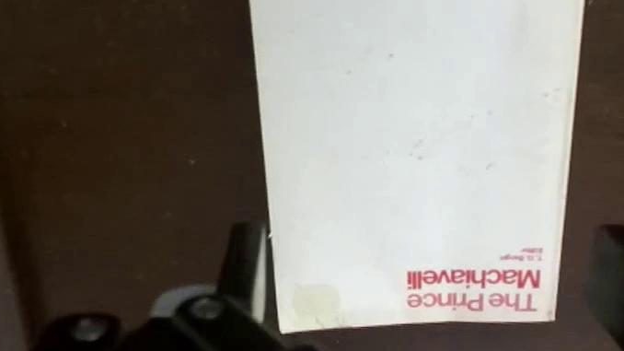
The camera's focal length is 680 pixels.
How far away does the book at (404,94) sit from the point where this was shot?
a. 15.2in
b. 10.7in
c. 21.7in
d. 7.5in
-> b
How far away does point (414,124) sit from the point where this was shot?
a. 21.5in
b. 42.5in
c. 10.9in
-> c
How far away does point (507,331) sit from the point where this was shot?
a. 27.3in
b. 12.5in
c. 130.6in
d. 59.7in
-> b
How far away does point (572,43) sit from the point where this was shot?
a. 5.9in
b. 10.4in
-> b
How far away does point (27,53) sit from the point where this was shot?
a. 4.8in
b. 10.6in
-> b
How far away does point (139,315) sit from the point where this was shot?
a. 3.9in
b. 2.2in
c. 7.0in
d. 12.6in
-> d
